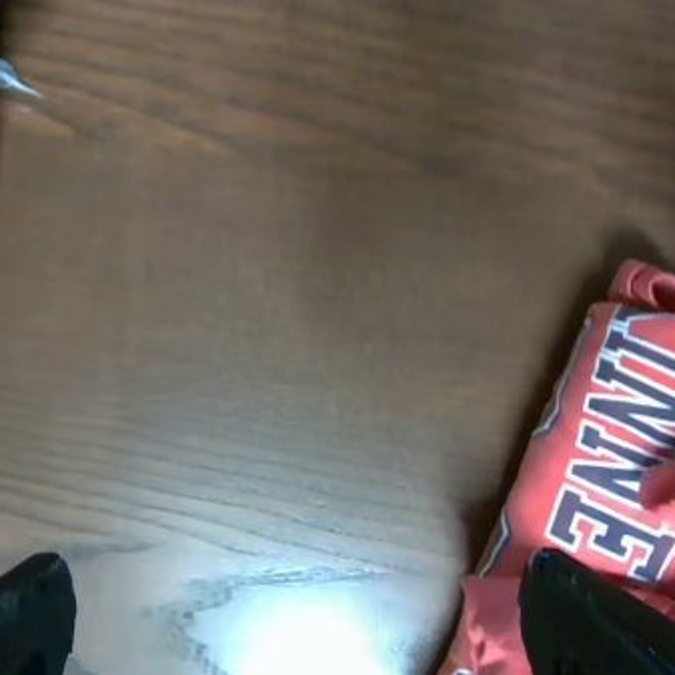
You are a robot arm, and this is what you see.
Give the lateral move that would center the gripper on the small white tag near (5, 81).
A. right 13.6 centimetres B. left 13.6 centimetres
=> B
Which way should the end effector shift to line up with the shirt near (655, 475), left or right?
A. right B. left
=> A
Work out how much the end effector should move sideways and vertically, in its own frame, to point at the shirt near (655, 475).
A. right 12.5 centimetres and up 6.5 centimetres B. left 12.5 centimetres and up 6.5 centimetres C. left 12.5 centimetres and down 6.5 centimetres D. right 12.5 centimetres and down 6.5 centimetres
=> D
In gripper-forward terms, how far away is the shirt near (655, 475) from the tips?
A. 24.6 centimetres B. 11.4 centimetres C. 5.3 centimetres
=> B
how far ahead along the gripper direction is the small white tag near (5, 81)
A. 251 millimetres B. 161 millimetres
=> A
